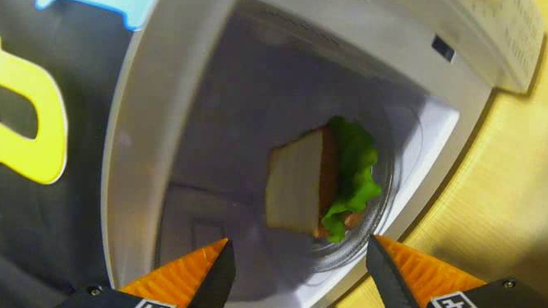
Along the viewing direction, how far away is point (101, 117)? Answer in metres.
0.387m.
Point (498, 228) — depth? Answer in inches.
5.7in.
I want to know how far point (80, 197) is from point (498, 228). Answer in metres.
0.634m.
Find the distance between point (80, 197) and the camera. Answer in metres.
0.423m.
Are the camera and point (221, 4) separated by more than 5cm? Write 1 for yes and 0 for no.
1
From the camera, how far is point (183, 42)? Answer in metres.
0.084m.
